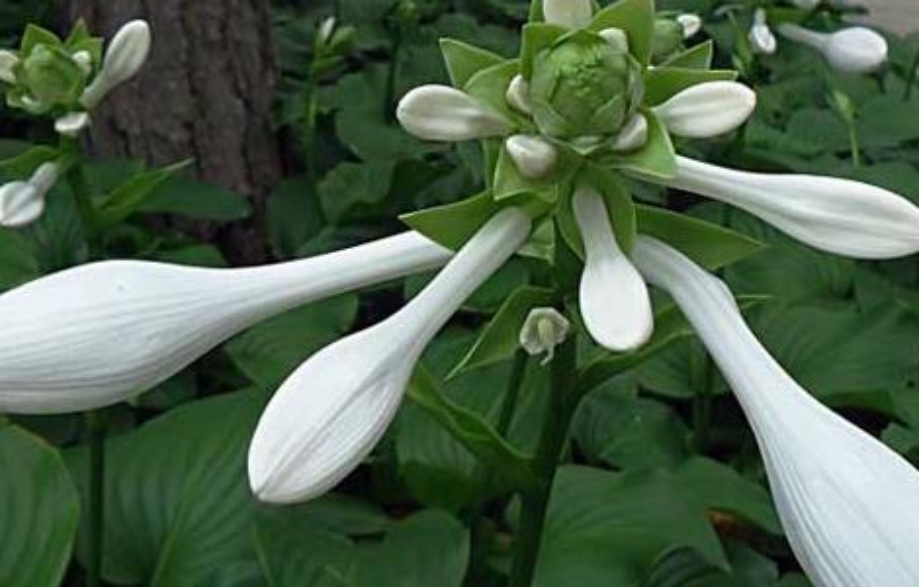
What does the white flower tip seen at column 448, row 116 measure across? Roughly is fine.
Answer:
1 centimeter.
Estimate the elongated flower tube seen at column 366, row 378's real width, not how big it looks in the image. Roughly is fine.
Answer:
2 centimeters.
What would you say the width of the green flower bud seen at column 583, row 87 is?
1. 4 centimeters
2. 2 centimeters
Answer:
2. 2 centimeters
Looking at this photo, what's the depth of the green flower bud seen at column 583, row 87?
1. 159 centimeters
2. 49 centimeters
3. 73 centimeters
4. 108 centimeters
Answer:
2. 49 centimeters
